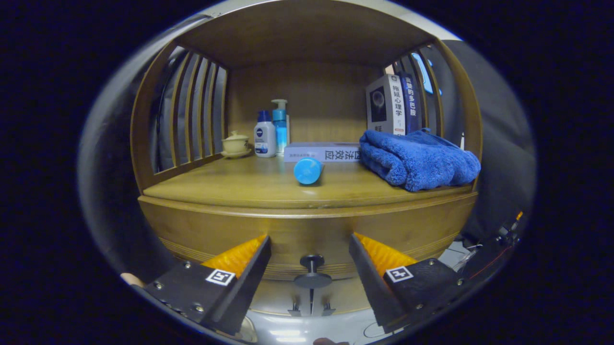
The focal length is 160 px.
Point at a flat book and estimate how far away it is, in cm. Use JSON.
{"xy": [321, 152], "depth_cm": 32.1}
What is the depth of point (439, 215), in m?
0.143
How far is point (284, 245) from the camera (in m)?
0.142
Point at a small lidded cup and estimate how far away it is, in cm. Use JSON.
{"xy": [235, 144], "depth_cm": 37.4}
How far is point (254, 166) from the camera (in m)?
0.291
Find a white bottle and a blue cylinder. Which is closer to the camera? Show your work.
White bottle: at (265, 136), depth ~ 37.0 cm
Blue cylinder: at (307, 170), depth ~ 18.0 cm
Depths: 18.0 < 37.0
Answer: blue cylinder
